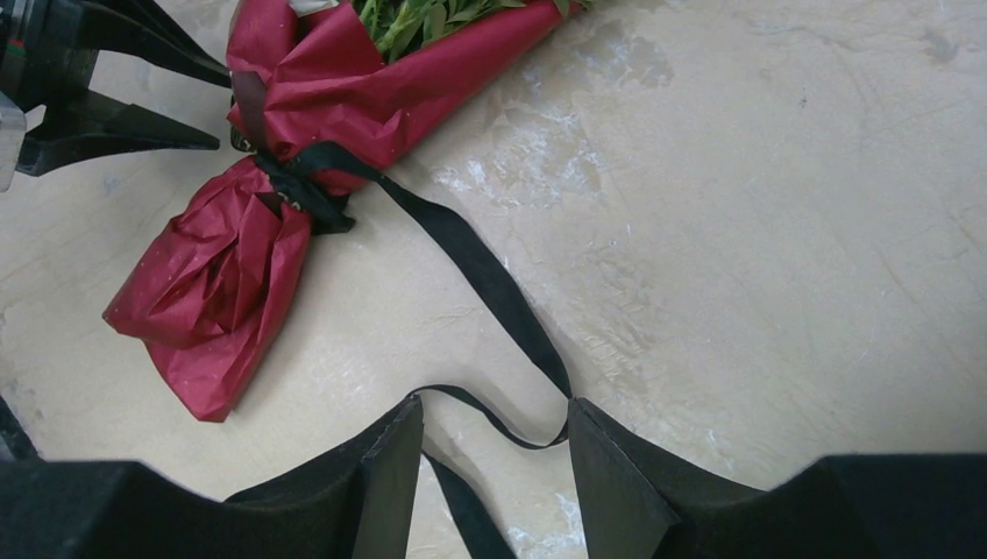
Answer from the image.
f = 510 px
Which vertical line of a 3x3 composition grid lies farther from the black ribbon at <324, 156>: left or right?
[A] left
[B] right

B

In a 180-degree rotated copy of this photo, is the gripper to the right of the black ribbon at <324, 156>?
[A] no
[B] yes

A

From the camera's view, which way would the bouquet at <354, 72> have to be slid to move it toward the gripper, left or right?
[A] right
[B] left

A

